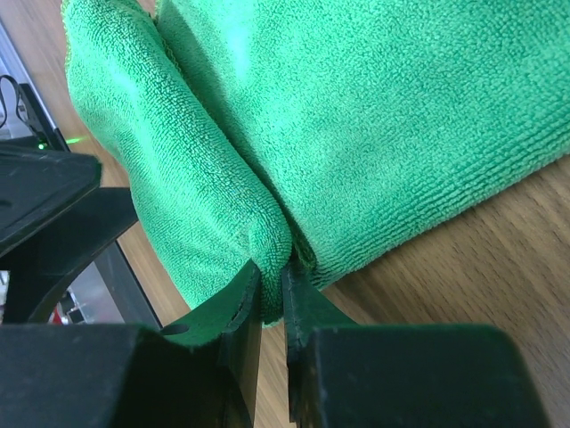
In this image, the green cloth at pixel (374,116) is behind the surface at (448,341) by roughly 7 centimeters.
In this image, the surface at (146,100) is behind the surface at (429,281) by roughly 3 centimeters.
In this image, the surface at (189,36) is behind the surface at (350,143) by roughly 4 centimeters.
In camera coordinates, the surface at (418,280) has a depth of 11 centimeters.
The range from the camera to the surface at (275,207) is 13 centimeters.
